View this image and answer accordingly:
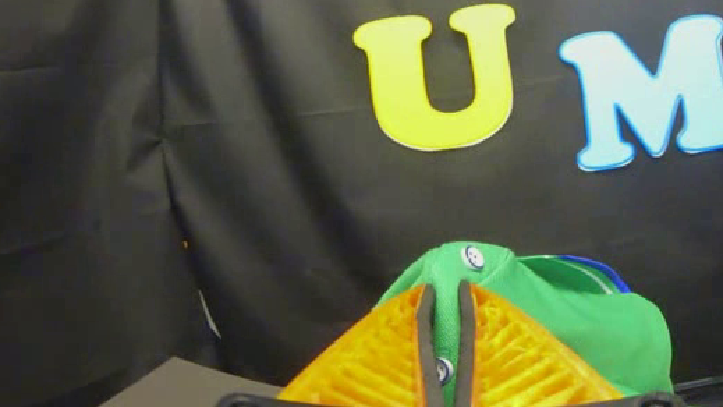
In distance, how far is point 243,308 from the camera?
1000 millimetres

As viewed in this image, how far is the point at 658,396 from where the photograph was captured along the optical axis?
67 mm

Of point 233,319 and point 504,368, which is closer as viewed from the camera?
point 504,368

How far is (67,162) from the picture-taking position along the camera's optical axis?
72.1cm

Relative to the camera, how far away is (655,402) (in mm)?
66

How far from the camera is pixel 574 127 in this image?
0.765 meters

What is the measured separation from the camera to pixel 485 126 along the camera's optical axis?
81.3cm

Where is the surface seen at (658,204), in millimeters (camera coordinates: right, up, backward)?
(560, -29, -747)

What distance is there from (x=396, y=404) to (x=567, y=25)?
2.797ft

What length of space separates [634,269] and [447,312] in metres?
0.840

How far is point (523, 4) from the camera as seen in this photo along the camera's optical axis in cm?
74.4

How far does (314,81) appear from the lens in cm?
85.8

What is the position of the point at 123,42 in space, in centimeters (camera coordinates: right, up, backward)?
(-50.4, 33.1, -78.5)

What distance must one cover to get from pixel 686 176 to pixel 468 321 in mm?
841

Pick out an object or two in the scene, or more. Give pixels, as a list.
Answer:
- green garment (592, 324)

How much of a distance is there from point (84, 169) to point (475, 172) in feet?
2.464

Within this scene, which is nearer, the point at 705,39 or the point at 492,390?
the point at 492,390

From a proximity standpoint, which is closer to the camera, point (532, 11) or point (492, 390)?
point (492, 390)
